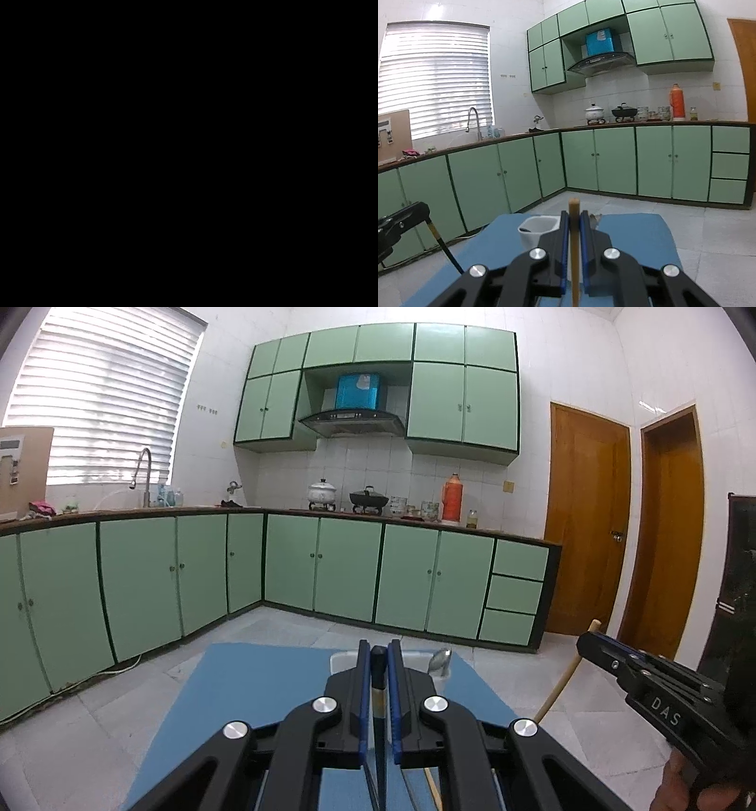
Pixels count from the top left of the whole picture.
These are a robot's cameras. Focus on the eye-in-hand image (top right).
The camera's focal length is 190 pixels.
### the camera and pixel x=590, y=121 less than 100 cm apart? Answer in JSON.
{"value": false}

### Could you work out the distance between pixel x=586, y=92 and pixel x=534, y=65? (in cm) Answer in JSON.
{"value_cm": 83}

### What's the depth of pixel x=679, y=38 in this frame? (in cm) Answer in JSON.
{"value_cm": 131}

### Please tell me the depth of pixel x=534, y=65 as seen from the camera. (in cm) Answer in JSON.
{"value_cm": 251}

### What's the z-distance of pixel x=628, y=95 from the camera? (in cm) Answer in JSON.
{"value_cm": 220}

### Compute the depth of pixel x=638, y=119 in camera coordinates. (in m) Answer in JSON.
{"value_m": 1.93}

